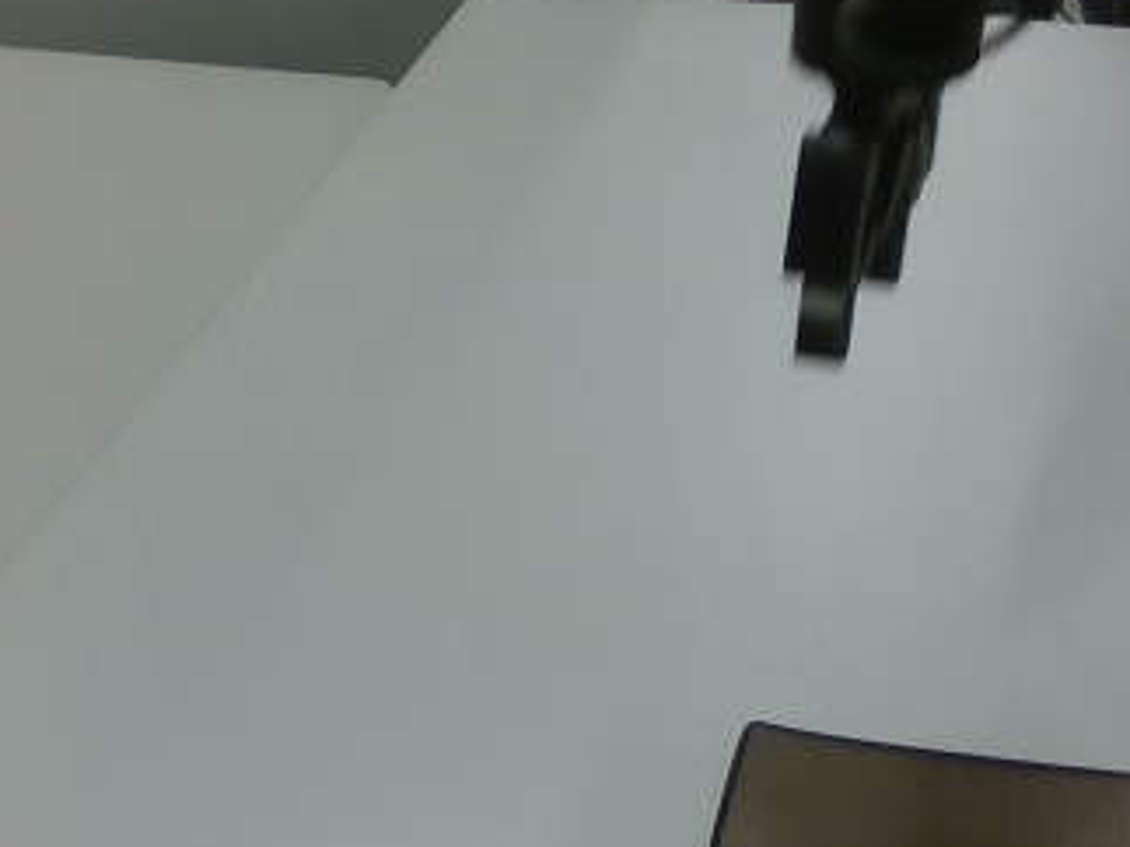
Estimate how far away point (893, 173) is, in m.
0.86
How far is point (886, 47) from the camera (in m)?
0.83
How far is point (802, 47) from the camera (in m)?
0.85
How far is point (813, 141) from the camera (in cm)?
82.6
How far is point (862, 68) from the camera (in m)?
0.83
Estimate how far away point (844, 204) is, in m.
0.83
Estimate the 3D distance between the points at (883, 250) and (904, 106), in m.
0.09
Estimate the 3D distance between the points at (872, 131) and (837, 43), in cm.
3.7
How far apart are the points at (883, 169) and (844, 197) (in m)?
0.05
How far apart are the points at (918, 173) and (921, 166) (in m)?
0.005
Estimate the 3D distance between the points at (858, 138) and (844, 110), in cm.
1.4
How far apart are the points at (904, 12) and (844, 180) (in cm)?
6.7
